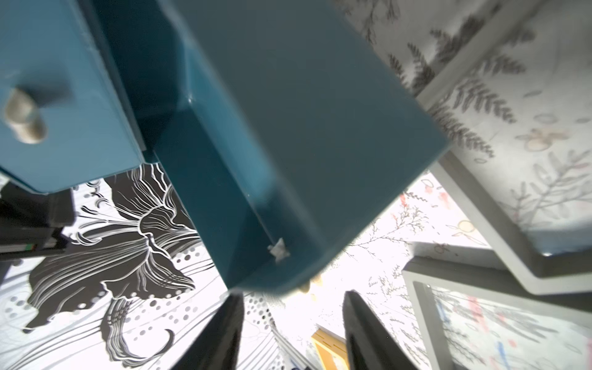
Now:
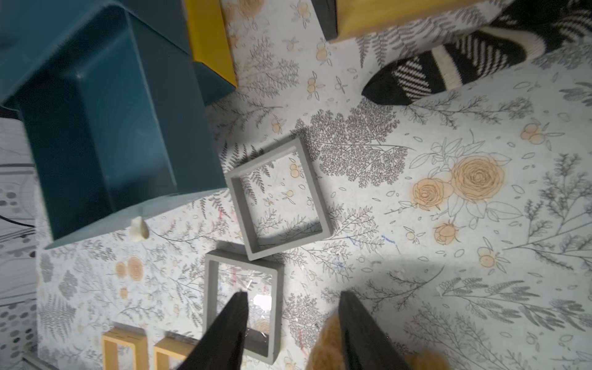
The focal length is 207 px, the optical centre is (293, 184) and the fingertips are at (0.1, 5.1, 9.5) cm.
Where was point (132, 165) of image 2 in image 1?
[259, 168]
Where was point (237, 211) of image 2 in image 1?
[447, 183]
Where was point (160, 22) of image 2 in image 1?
out of view
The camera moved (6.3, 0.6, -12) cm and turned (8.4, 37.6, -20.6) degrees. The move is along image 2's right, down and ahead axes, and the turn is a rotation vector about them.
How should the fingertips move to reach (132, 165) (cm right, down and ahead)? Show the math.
Same point in image 1: (259, 168)
Lens distortion: small
Without the rotation = (259, 168) rotated by (-8.4, -37.6, 20.6) degrees = (84, 151)
Shift in x = 84 - 132 = -48 px
Pixels from centre = 84 - 293 = -209 px
Depth = (focal length * move right - pixels from centre * move ahead) / shift = (207 * 6.3 - (-209) * (-12)) / (-48) = (1304.1 - 2508) / (-48) = -1203.9 / (-48) = 25.1 cm
Right of the camera = (x - centre x) * depth / focal length = (132 - 293) * 25.1 / 207 = -19.5 cm
Down from the camera = (y - centre y) * depth / focal length = (165 - 184) * 25.1 / 207 = -2.3 cm
From the fingertips = (right, down, depth) - fingertips = (-19.5, -2.3, 25.1) - (0.1, 5.1, 9.5) = (-19.6, -7.4, 15.6) cm
Between the fingers? no
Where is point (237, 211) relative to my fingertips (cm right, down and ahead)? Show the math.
Same point in image 1: (447, 183)
Lens distortion: small
Without the rotation = (447, 183) rotated by (-8.4, -37.6, 20.6) degrees = (281, 234)
Shift in x = 281 - 237 = 44 px
Pixels from centre = 281 - 293 = -12 px
Depth = (focal length * move right - pixels from centre * move ahead) / shift = (207 * 6.3 - (-12) * (-12)) / 44 = (1304.1 - 144) / 44 = 1160.1 / 44 = 26.4 cm
Right of the camera: about -7.0 cm
Down from the camera: about 3.1 cm
From the fingertips = (right, down, depth) - fingertips = (-7.0, 3.1, 26.4) - (0.1, 5.1, 9.5) = (-7.1, -2.0, 16.9) cm
Between the fingers? no
